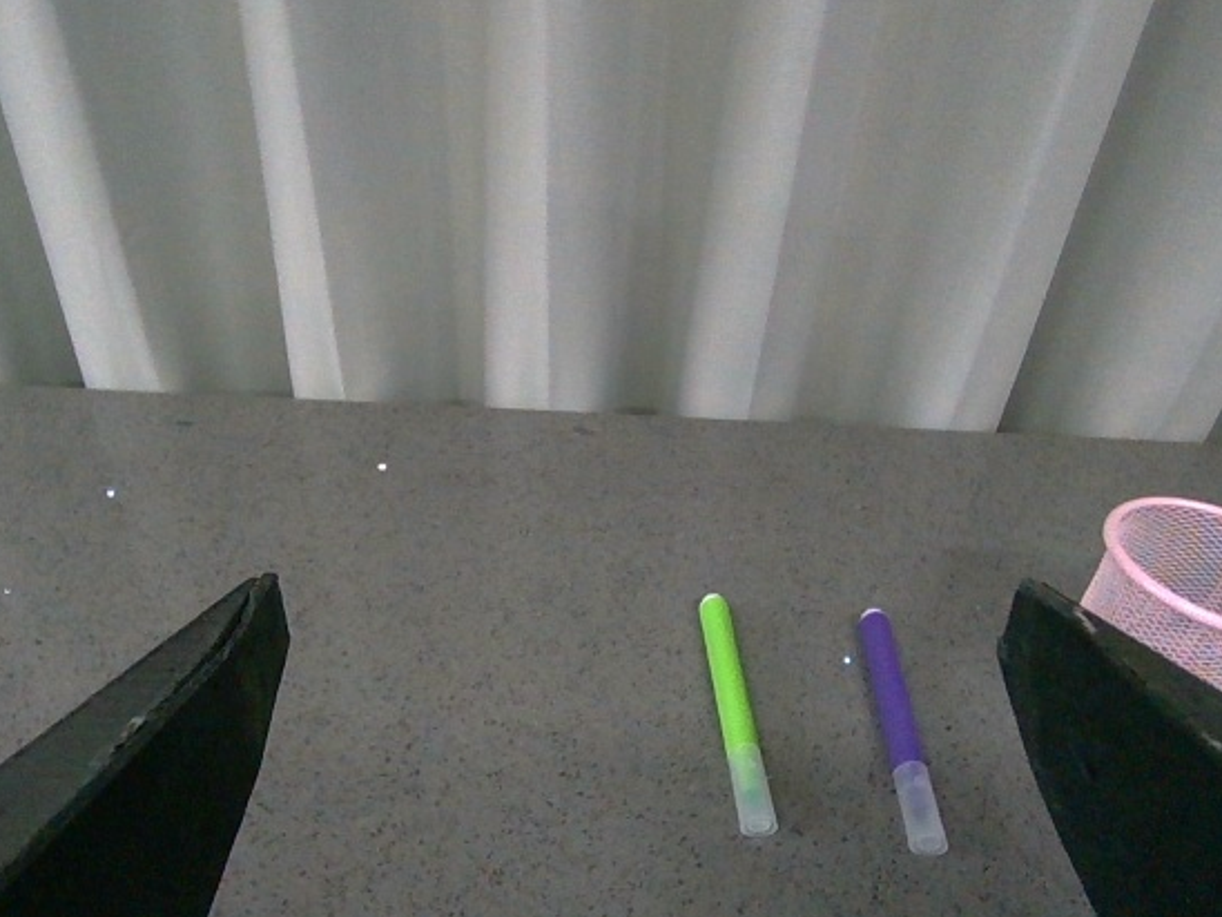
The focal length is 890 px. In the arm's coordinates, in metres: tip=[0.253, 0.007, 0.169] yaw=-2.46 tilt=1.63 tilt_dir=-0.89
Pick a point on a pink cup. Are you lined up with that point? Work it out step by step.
Pink cup: pixel (1187, 554)
Going straight down, the gripper lands: below the image
Offset right in the image ≈ 0.301 m
Offset up in the image ≈ 0.271 m
Image right, in the arm's axes = (cos(yaw), sin(yaw)) = (cos(-2.46), sin(-2.46)) = (-0.777, -0.630)
Image up, in the arm's axes = (-sin(yaw), cos(yaw)) = (0.630, -0.777)
Move = offset right × image right + offset up × image up = 0.301 × (-0.777, -0.630) + 0.271 × (0.630, -0.777) = (-0.063, -0.400) m
Target = tip + move = (0.253, 0.007) + (-0.063, -0.400) = (0.190, -0.393) m
Distance to move = √((-0.063)² + (-0.400)²) = 0.405 m
Lined up (within 0.02 m)? 0.405 ≥ 0.02, so no
